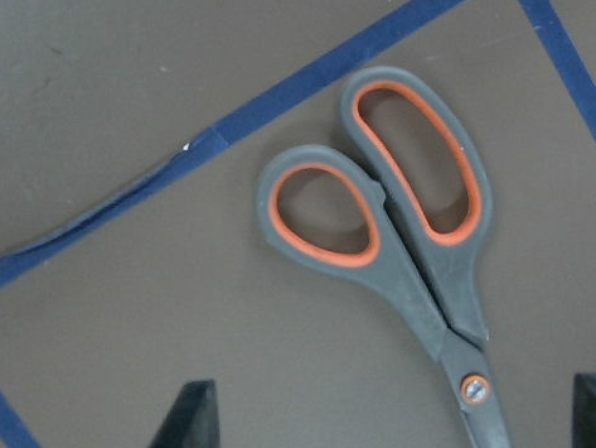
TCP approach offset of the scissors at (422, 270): 5.3 centimeters
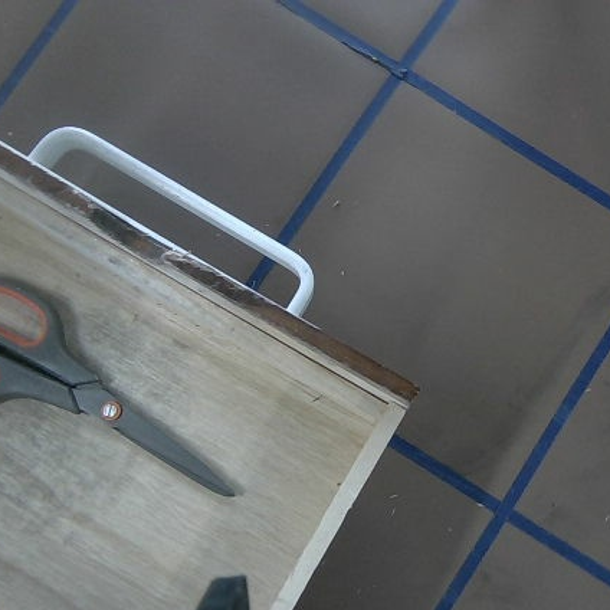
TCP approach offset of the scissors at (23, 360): 20.4 centimeters
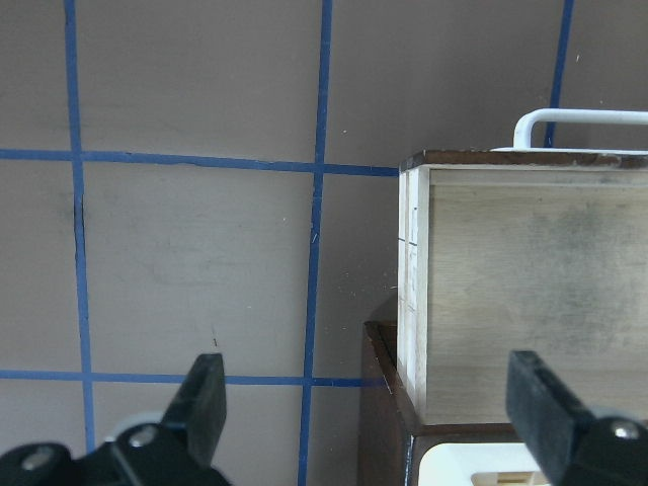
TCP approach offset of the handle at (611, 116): 22.5 centimeters
